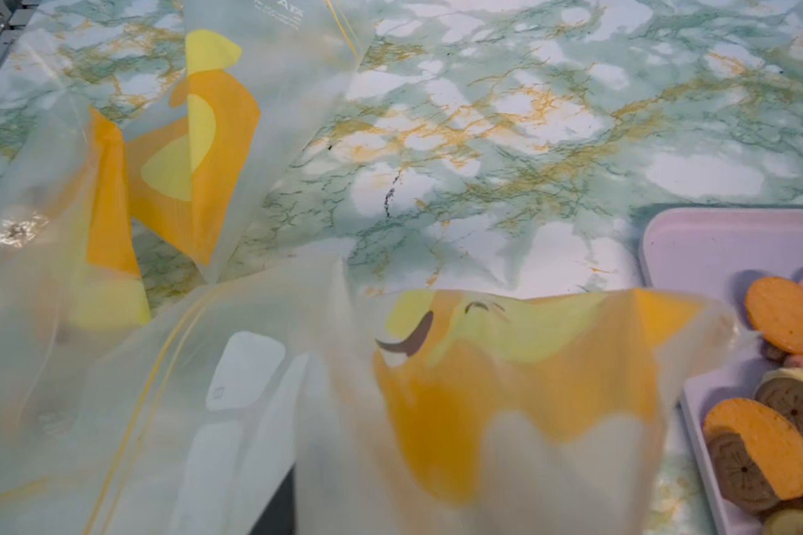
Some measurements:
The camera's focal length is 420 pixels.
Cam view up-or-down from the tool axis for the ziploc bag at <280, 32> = up
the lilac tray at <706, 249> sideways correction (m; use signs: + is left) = -0.20
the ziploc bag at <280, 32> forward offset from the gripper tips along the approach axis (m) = 0.23
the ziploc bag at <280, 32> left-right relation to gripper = left
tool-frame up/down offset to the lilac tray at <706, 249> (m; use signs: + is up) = -0.05
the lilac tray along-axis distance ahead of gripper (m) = 0.18
